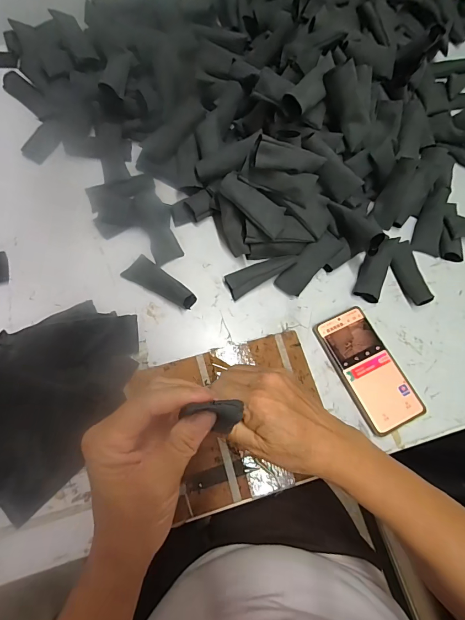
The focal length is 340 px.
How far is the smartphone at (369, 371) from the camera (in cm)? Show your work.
Edges: (334, 316), (402, 426)
True size across the line of sight ~ 17.1 cm
Apparent size = sqrt((402 - 334)**2 + (426 - 316)**2) = 129 px
Distance from the camera = focal length * true size / apparent size = 340 * 17.1 / 129 = 45.1 cm
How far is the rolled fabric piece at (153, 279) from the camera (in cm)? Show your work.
Edges: (129, 266), (196, 301)
True size across the line of sight ~ 10.5 cm
Apparent size = sqrt((196 - 129)**2 + (301 - 266)**2) = 76 px
Distance from the camera = focal length * true size / apparent size = 340 * 10.5 / 76 = 47.0 cm
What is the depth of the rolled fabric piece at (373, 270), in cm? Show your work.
Edges: (386, 237), (365, 300)
True size across the line of sight ~ 9.6 cm
Apparent size = sqrt((386 - 365)**2 + (300 - 237)**2) = 66 px
Distance from the camera = focal length * true size / apparent size = 340 * 9.6 / 66 = 49.5 cm
